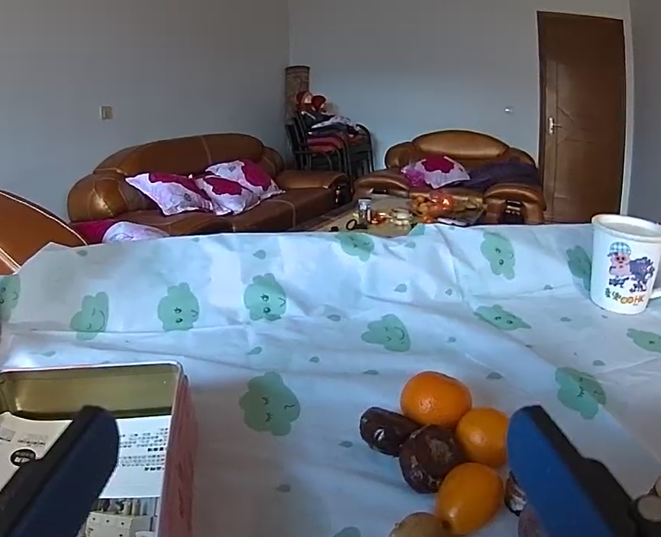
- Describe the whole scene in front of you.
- You are facing a table covered with a white cloth patterned with green smiling clouds, with an open tin on the left, a cluster of orange fruits and dark brown items near the middle, and a white mug on the right. Behind it is a living room with brown leather sofas, pink and white cushions, a low table with things on it and some stacked chairs. A brown door is set in the pale wall at the back right.
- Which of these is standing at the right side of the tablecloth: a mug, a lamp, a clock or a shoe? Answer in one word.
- Mug
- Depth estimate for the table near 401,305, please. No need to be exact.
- About 0.48 meters from the camera.
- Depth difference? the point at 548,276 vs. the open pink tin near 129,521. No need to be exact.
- My estimate is 0.32 meters.
